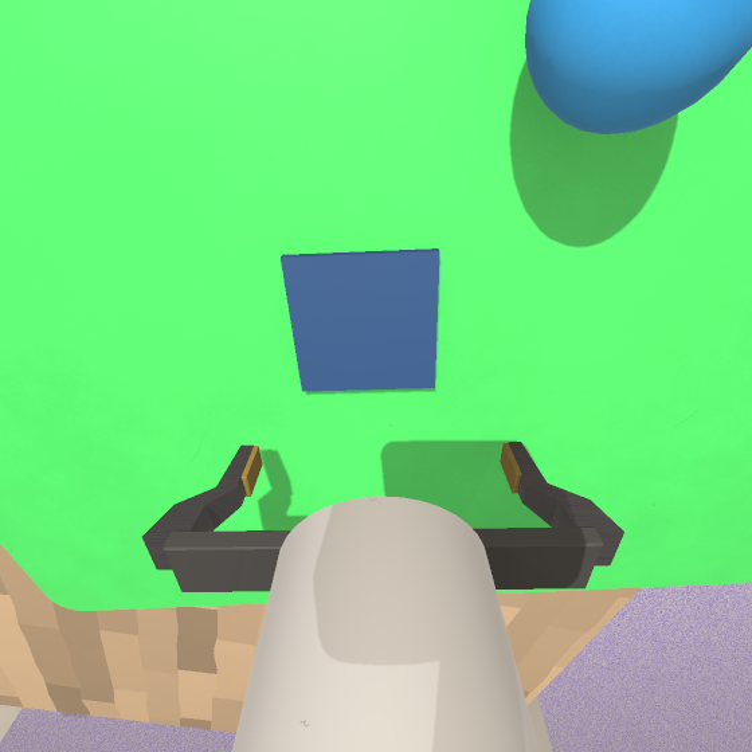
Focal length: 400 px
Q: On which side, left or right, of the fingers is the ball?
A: From what I can see, right.
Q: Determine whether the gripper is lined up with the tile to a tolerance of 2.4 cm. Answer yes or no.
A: No
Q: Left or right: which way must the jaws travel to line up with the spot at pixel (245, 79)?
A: Should be left.
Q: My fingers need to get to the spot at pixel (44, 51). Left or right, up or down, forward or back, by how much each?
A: To get to the spot at pixel (44, 51): 9 cm left, 12 cm up and 1 cm forward.
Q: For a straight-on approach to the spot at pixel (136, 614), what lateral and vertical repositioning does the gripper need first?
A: 14 cm left and 14 cm down, then it's aligned.
